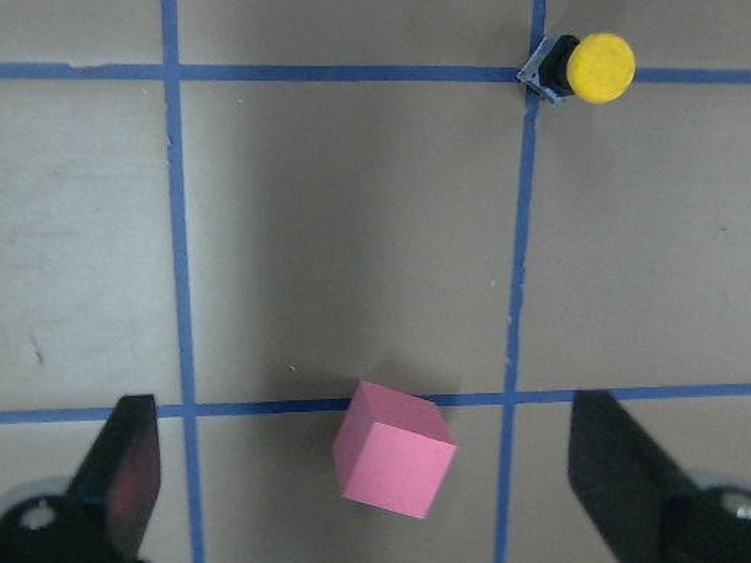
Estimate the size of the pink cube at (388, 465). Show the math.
Actual span ≈ 8.0 cm
Edges: (376, 504), (412, 396)
Span in the image = √((412 − 376)² + (504 − 396)²) = 114 px
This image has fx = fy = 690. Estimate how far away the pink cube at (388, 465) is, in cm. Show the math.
Depth = focal length × actual span ÷ span in the image = 690 × 8.0 ÷ 114 = 48.4 cm
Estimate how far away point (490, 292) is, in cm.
49.2
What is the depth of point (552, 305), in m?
0.499
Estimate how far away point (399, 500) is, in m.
0.457
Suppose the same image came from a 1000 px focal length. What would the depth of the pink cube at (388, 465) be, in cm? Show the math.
Depth = focal length × actual span ÷ span in the image = 1000 × 8.0 ÷ 114 = 70.2 cm
